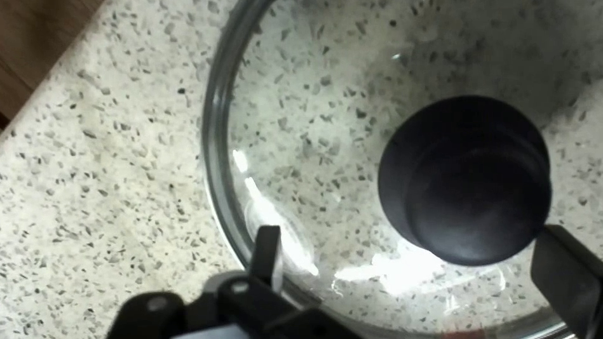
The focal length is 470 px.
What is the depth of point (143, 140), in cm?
19.5
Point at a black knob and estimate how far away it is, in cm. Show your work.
Pixel: (473, 186)
Endpoints: (377, 181), (550, 181)
Size in pixels = 550 − 377 = 173 px
True size ≈ 5.2 cm
Distance = focal length × true size / size in pixels = 470 × 5.2 / 173 = 14.1 cm
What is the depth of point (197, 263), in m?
0.214
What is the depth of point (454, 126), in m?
0.139
